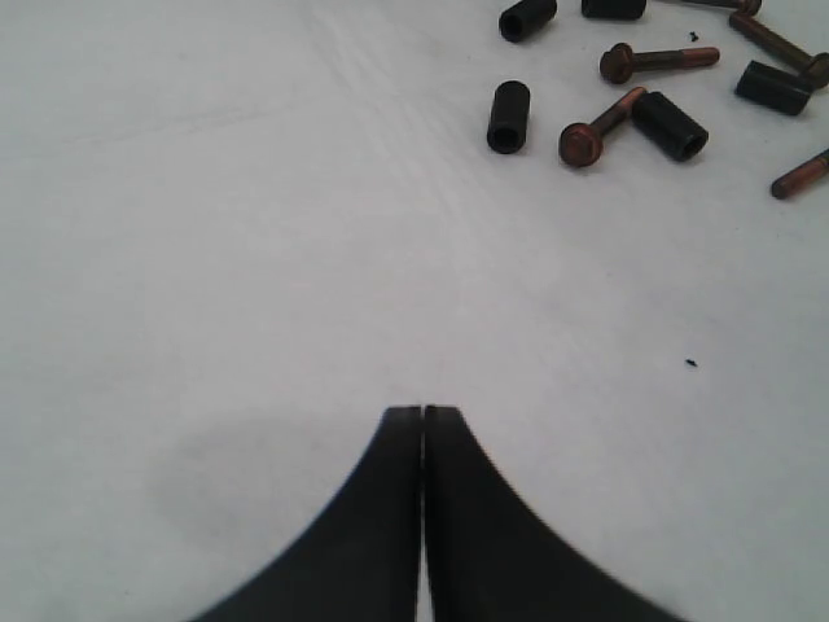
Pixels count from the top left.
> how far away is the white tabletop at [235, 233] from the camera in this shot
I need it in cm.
The white tabletop at [235, 233] sits about 25 centimeters away.
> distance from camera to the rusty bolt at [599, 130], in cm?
Approximately 30 centimeters.
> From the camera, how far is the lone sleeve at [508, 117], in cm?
Depth: 29 centimeters.
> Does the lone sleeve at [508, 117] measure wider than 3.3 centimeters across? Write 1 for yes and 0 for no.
0
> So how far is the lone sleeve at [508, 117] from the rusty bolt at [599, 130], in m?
~0.05 meters
